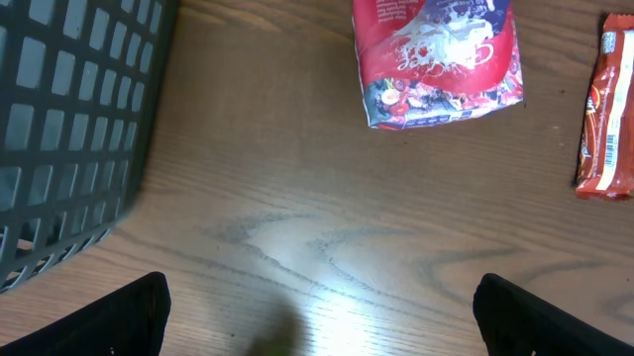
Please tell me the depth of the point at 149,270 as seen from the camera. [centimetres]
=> 35.5cm
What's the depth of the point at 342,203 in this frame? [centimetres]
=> 33.8cm
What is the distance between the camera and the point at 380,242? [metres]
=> 0.338m
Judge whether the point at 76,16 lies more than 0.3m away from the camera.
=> No
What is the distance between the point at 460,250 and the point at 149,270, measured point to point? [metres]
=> 0.337m
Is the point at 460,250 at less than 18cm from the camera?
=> No
